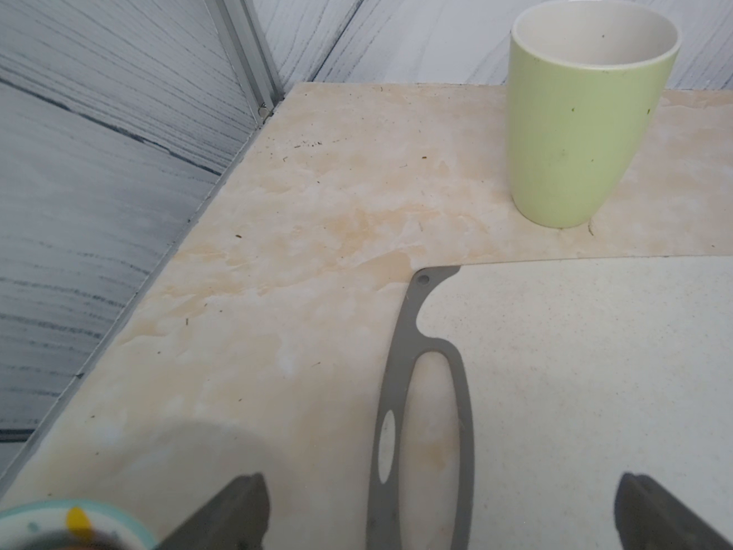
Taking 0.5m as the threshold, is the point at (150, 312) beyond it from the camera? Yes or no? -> no
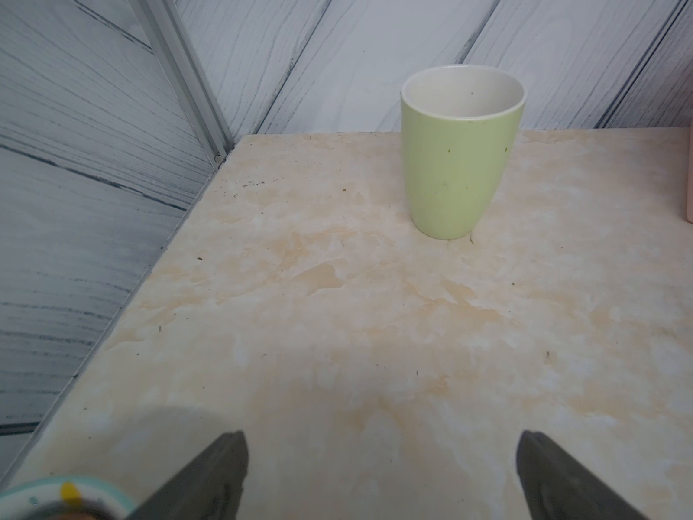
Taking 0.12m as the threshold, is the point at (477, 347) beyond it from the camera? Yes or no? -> yes
